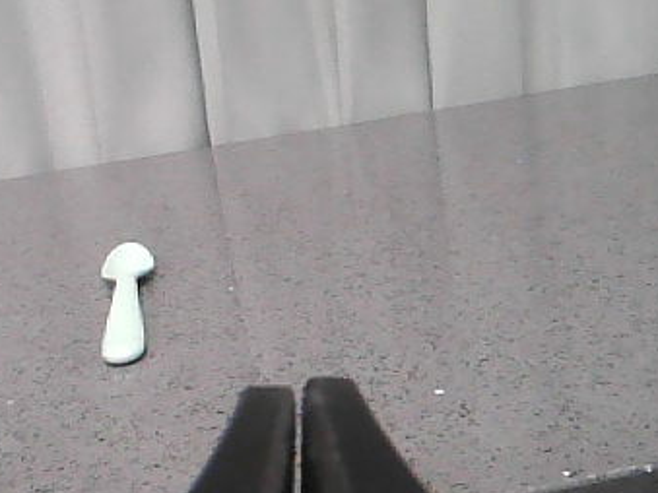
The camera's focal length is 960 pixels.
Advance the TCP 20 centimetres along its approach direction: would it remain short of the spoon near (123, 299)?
yes

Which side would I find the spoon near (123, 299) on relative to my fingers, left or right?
Going by the photo, left.

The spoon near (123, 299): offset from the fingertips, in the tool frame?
Go 9.0 centimetres to the left, 17.9 centimetres down and 38.9 centimetres forward.

